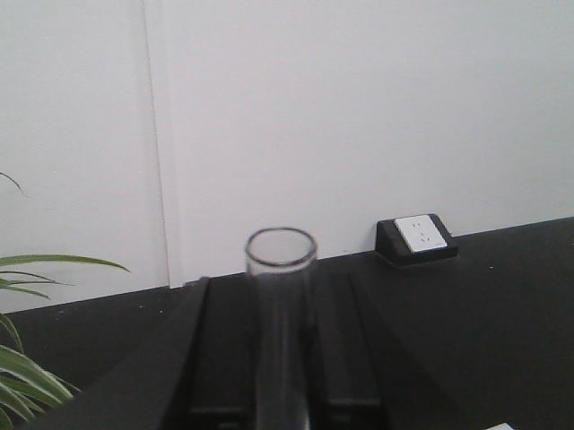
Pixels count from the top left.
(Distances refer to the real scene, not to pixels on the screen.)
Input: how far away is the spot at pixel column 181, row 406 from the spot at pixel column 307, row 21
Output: approx. 79.0 centimetres
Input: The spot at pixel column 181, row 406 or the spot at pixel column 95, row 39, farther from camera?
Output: the spot at pixel column 95, row 39
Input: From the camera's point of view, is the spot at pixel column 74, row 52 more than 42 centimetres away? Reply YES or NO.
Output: YES
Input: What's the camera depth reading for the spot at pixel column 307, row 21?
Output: approx. 78.0 centimetres
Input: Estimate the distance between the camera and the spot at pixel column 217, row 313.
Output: approx. 10.2 centimetres
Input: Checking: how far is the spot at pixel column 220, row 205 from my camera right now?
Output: approx. 82.0 centimetres
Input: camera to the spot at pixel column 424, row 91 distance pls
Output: approx. 90.6 centimetres
